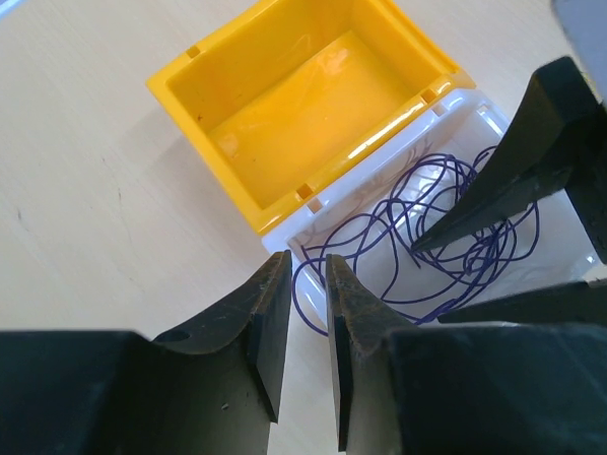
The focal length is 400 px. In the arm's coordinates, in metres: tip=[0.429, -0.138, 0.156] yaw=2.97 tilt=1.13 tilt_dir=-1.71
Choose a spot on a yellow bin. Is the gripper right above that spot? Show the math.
Yellow bin: pixel (291, 93)
Going straight down, the gripper lands at: (318, 275)
Offset right in the picture ≈ -0.026 m
Offset up in the picture ≈ 0.147 m
Picture right, in the arm's axes = (cos(yaw), sin(yaw)) = (cos(2.97), sin(2.97)) = (-0.985, 0.171)
Picture up, in the arm's axes = (-sin(yaw), cos(yaw)) = (-0.171, -0.985)
Move = offset right × picture right + offset up × picture up = -0.026 × (-0.985, 0.171) + 0.147 × (-0.171, -0.985) = (0.000, -0.149) m
New position = tip + move = (0.429, -0.138) + (0.000, -0.149) = (0.429, -0.287) m
Length of the move = √(0.000² + (-0.149)²) = 0.149 m
Lined up (within 0.02 m)? 0.149 ≥ 0.02, so no
